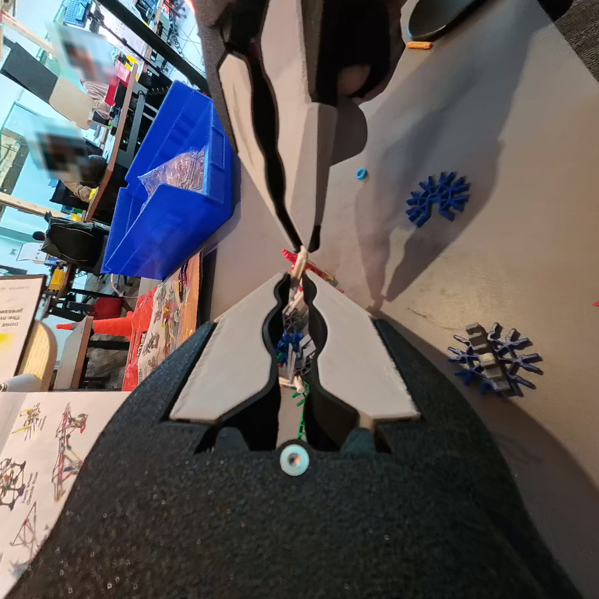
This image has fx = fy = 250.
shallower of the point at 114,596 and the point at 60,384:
The point at 114,596
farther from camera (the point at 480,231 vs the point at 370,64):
The point at 480,231
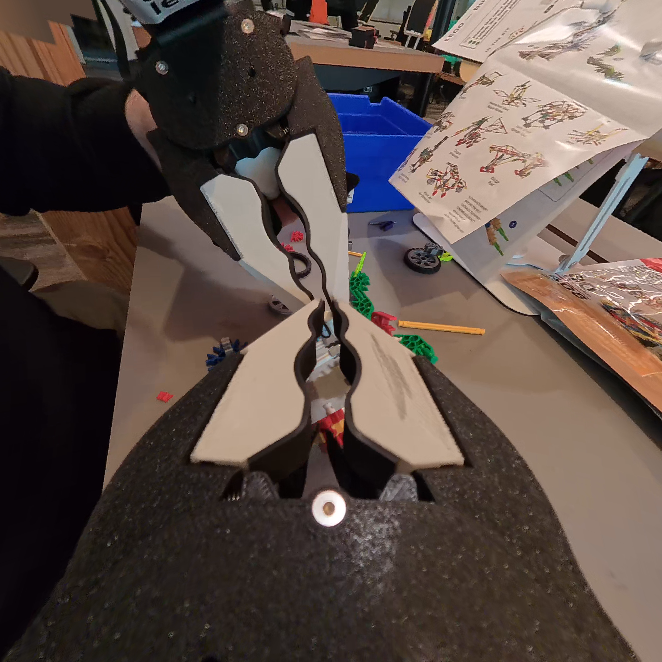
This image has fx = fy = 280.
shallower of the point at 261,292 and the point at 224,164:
The point at 224,164
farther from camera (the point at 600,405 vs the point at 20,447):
The point at 600,405
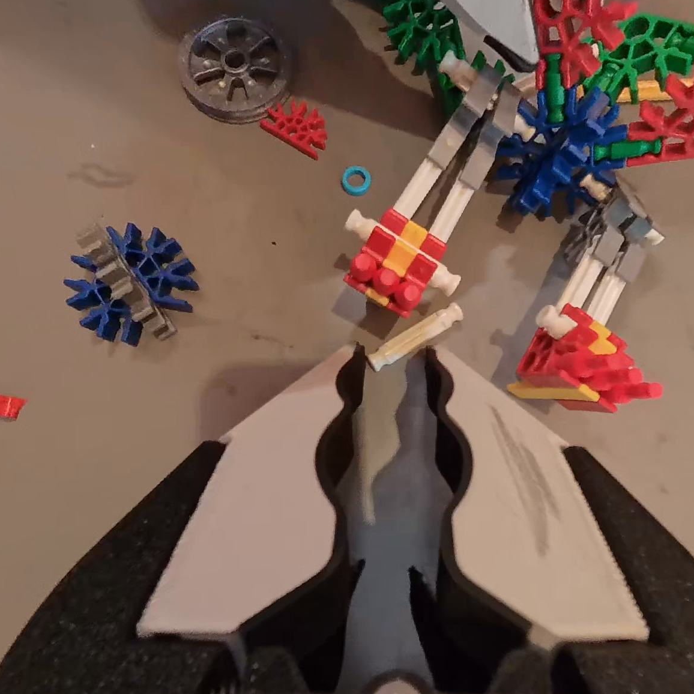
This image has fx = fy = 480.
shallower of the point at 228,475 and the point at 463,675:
The point at 228,475
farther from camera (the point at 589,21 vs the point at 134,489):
The point at 134,489
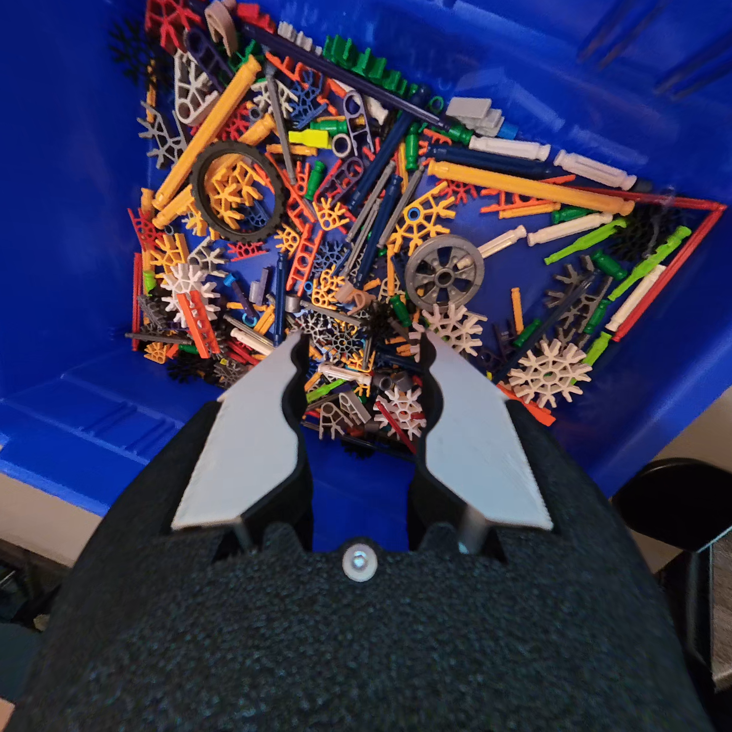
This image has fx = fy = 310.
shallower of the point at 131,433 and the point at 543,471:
The point at 543,471
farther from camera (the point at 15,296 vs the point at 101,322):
The point at 101,322
